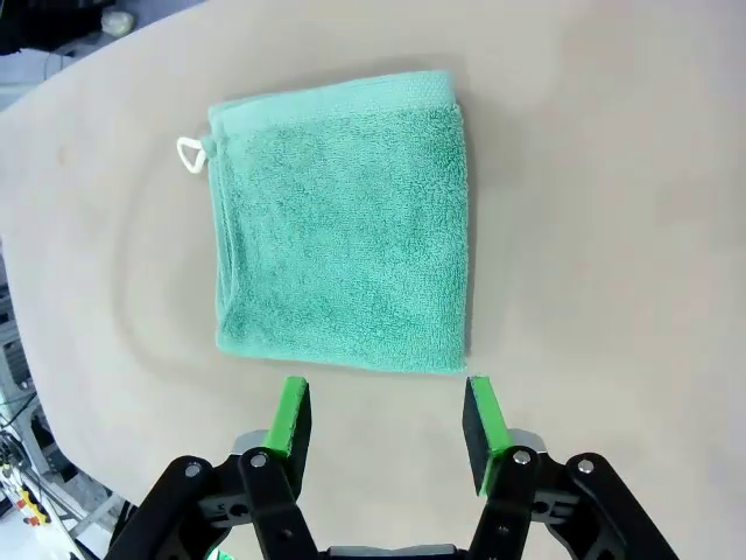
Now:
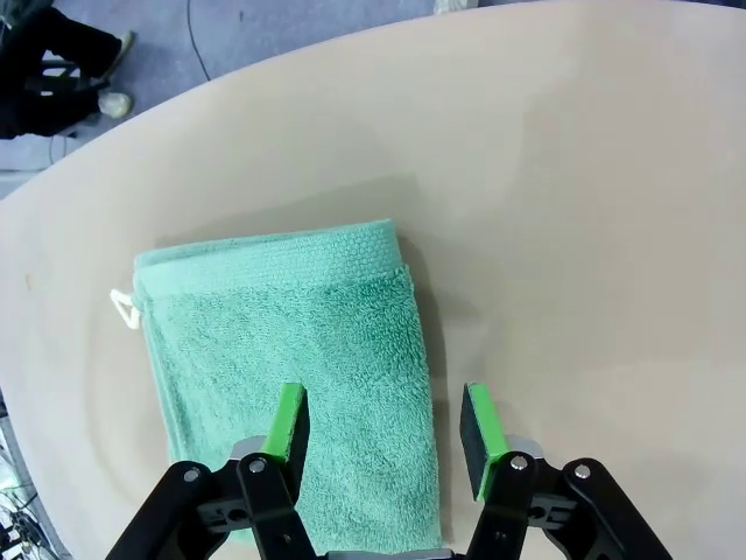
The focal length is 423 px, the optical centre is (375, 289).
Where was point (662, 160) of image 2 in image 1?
[639, 65]
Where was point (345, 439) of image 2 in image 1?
[398, 240]
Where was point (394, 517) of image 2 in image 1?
[434, 308]
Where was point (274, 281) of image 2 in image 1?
[358, 109]
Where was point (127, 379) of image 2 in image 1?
[171, 230]
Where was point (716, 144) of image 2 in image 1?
[679, 61]
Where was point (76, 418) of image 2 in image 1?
[98, 286]
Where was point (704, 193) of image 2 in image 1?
[668, 90]
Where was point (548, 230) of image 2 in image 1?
[557, 99]
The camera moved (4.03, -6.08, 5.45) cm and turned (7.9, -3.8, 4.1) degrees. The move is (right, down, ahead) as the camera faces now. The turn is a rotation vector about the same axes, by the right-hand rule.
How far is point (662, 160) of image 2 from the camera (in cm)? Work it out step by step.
In image 1: (639, 65)
Lens distortion: too large to triangulate
Depth ≈ 13.1 cm
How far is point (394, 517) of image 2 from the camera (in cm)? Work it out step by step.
In image 1: (434, 308)
Lens distortion: too large to triangulate
Depth ≈ 17.0 cm
